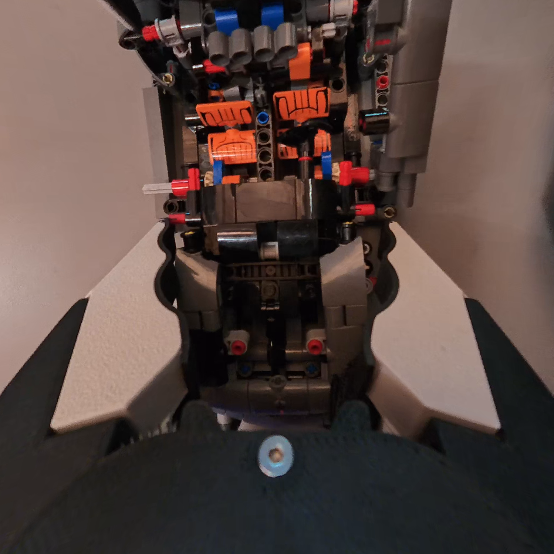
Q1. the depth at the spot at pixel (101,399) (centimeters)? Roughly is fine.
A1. 6 centimeters

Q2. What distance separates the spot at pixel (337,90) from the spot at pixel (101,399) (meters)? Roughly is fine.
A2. 0.13 meters

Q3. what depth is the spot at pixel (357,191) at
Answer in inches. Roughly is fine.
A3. 5 inches

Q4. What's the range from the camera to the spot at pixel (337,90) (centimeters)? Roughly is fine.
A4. 11 centimeters

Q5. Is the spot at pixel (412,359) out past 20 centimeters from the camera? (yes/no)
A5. no

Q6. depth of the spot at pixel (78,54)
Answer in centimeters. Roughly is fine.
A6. 16 centimeters

